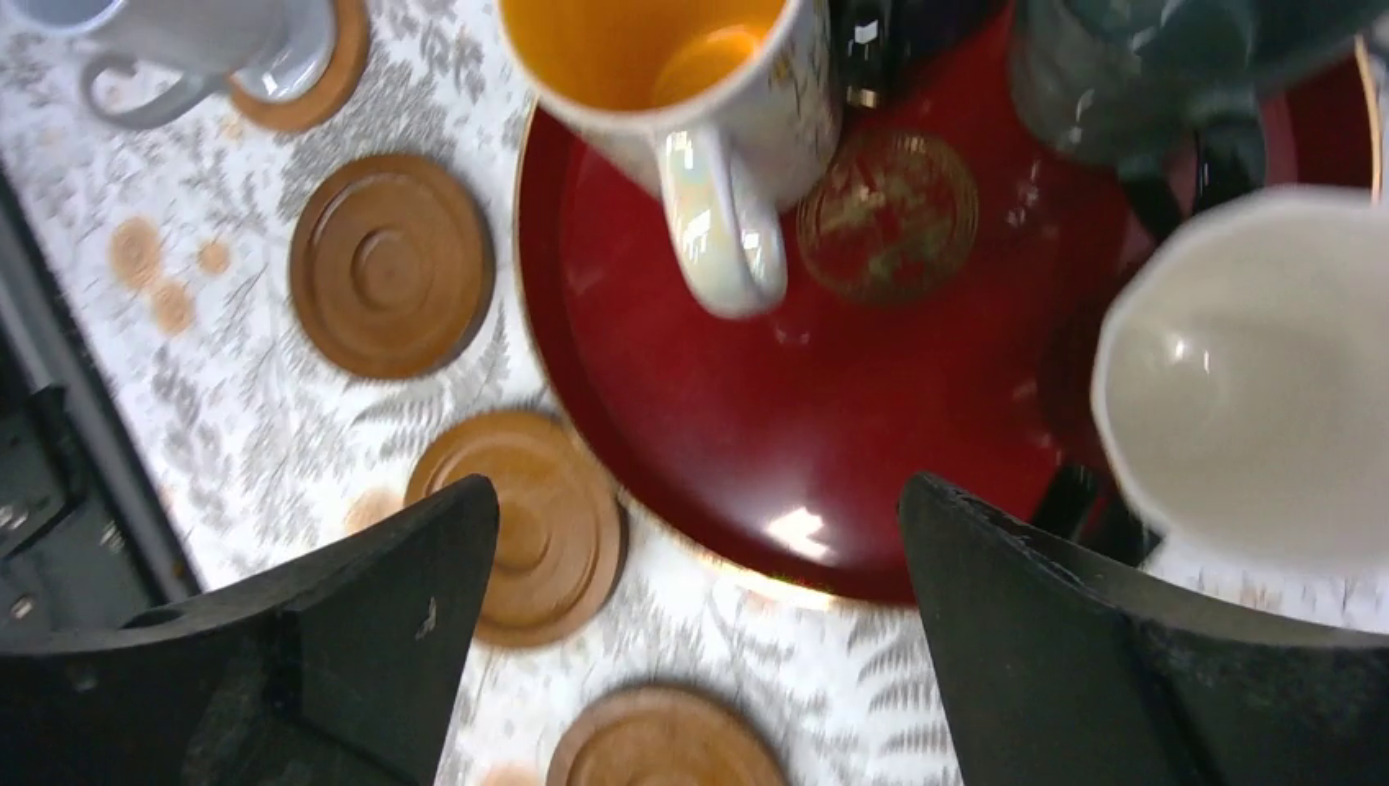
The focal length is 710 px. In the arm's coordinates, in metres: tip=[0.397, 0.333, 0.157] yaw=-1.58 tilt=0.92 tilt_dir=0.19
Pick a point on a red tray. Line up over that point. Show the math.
Red tray: pixel (764, 421)
Going straight down, the gripper lands at: (791, 451)
Gap right in the picture ≈ -0.012 m
Gap up in the picture ≈ 0.012 m
Picture right, in the arm's axes = (cos(yaw), sin(yaw)) = (cos(-1.58), sin(-1.58)) = (-0.009, -1.000)
Picture up, in the arm's axes = (-sin(yaw), cos(yaw)) = (1.000, -0.009)
Move = gap right × picture right + gap up × picture up = -0.012 × (-0.009, -1.000) + 0.012 × (1.000, -0.009) = (0.012, 0.012) m
Target = tip + move = (0.397, 0.333) + (0.012, 0.012) = (0.409, 0.345) m
Distance to move = √(0.012² + 0.012²) = 0.017 m
Lined up before the move (within 0.02 m)? 0.017 < 0.02, so yes
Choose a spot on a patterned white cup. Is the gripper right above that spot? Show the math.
Patterned white cup: pixel (726, 154)
Going straight down, the gripper lands at: (791, 451)
Gap right in the picture ≈ -0.003 m
Gap up in the picture ≈ 0.084 m
Picture right, in the arm's axes = (cos(yaw), sin(yaw)) = (cos(-1.58), sin(-1.58)) = (-0.009, -1.000)
Picture up, in the arm's axes = (-sin(yaw), cos(yaw)) = (1.000, -0.009)
Move = gap right × picture right + gap up × picture up = -0.003 × (-0.009, -1.000) + 0.084 × (1.000, -0.009) = (0.084, 0.002) m
Target = tip + move = (0.397, 0.333) + (0.084, 0.002) = (0.481, 0.335) m
Distance to move = √(0.084² + 0.002²) = 0.084 m
Lined up (within 0.02 m)? 0.084 ≥ 0.02, so no
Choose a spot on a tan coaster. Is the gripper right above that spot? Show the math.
Tan coaster: pixel (562, 539)
Going straight down, the gripper lands at: (791, 451)
Gap right in the picture ≈ -0.102 m
Gap up in the picture ≈ -0.040 m
Picture right, in the arm's axes = (cos(yaw), sin(yaw)) = (cos(-1.58), sin(-1.58)) = (-0.009, -1.000)
Picture up, in the arm's axes = (-sin(yaw), cos(yaw)) = (1.000, -0.009)
Move = gap right × picture right + gap up × picture up = -0.102 × (-0.009, -1.000) + (-0.040) × (1.000, -0.009) = (-0.039, 0.102) m
Target = tip + move = (0.397, 0.333) + (-0.039, 0.102) = (0.358, 0.435) m
Distance to move = √((-0.039)² + 0.102²) = 0.109 m
Lined up (within 0.02 m)? 0.109 ≥ 0.02, so no
